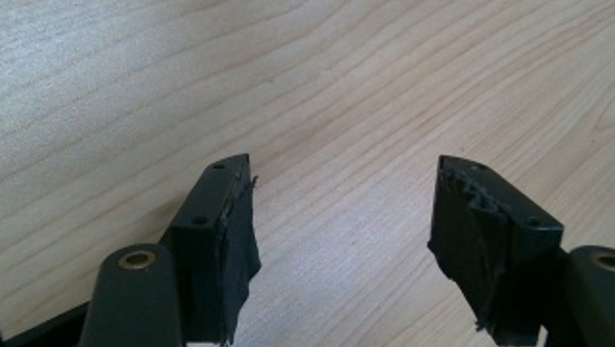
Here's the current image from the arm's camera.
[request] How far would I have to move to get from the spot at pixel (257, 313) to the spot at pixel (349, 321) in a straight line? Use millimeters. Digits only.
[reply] 37
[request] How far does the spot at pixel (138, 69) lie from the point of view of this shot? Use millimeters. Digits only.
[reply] 112
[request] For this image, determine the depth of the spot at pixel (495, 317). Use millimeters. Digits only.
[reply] 78
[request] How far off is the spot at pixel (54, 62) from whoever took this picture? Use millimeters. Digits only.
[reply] 103
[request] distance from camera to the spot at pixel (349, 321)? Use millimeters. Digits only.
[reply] 148
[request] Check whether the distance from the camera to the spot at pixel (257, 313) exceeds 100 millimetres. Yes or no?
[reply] yes
